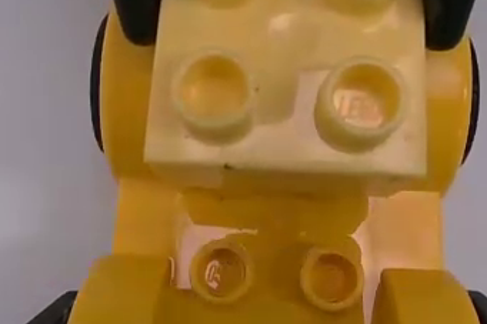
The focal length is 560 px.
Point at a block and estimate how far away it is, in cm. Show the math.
Location: (287, 86)
Opposite edges: (159, 31), (423, 42)
Apparent size = √((423 - 159)² + (42 - 31)²) = 264 px
Real size ≈ 3.2 cm
Distance from the camera = focal length × real size / apparent size = 560 × 3.2 / 264 = 6.8 cm
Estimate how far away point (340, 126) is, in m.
0.06
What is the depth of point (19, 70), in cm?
11.5
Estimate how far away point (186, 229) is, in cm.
8.7
